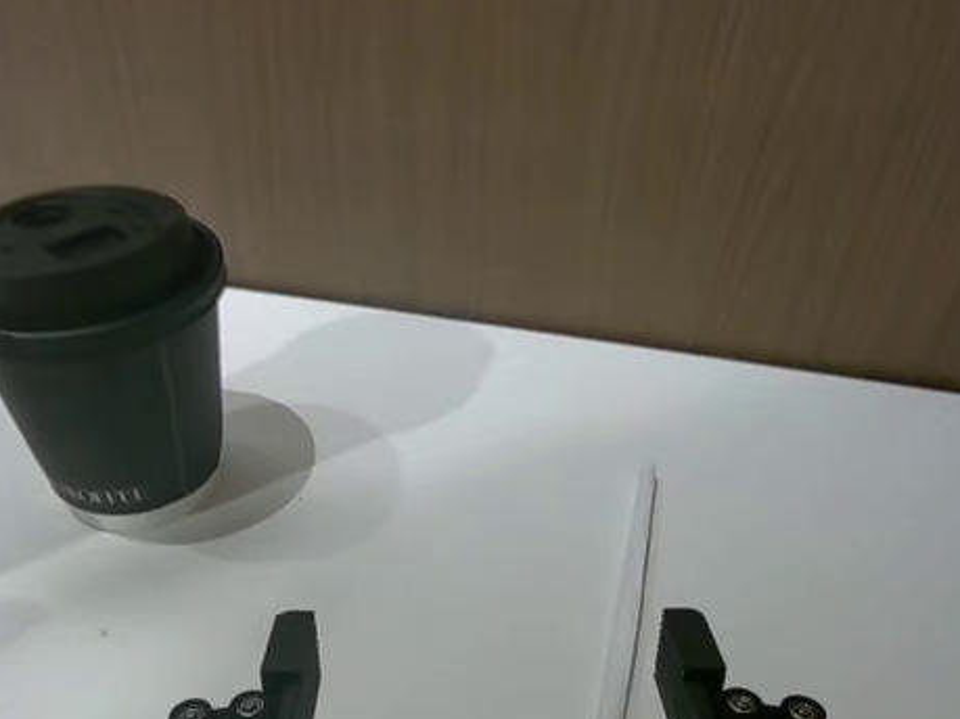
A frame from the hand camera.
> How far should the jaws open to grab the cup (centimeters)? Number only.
8.5
